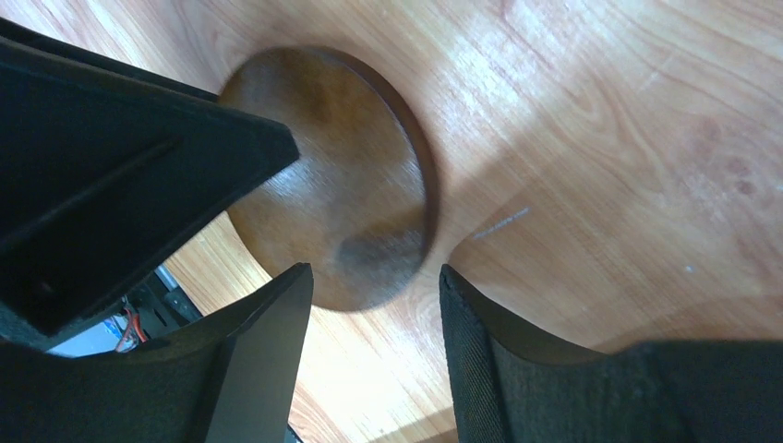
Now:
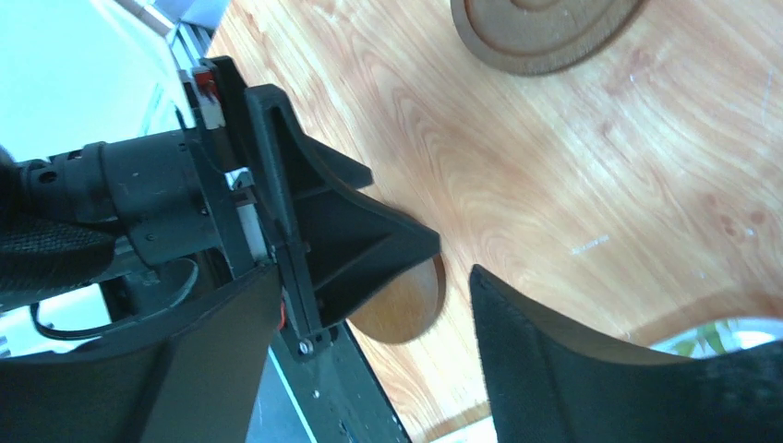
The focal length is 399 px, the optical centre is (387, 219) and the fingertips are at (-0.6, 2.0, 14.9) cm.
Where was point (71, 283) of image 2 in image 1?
out of view
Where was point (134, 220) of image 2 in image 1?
out of view
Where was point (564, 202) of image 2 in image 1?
[451, 153]
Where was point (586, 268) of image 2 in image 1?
[498, 263]
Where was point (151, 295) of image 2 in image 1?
out of view
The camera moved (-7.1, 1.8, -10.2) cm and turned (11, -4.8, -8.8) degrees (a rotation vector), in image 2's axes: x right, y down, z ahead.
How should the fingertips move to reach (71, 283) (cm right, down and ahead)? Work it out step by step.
Match in image 1: out of view, so can't triangulate
Estimated depth: about 15.1 cm
Right of the camera: about -12.2 cm
Down from the camera: about 2.5 cm
Offset = (right, down, depth) - fingertips = (-12.2, 2.5, 15.1) - (-0.6, 2.0, 14.9) = (-11.6, 0.5, 0.2) cm
Is that point where the fingertips would close? no
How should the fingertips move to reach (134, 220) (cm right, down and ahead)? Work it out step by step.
Match in image 1: out of view, so can't triangulate
Estimated depth: about 15.7 cm
Right of the camera: about -10.1 cm
Down from the camera: about 0.0 cm
Offset = (right, down, depth) - fingertips = (-10.1, 0.0, 15.7) - (-0.6, 2.0, 14.9) = (-9.5, -2.0, 0.8) cm
Is that point where the fingertips would close? no
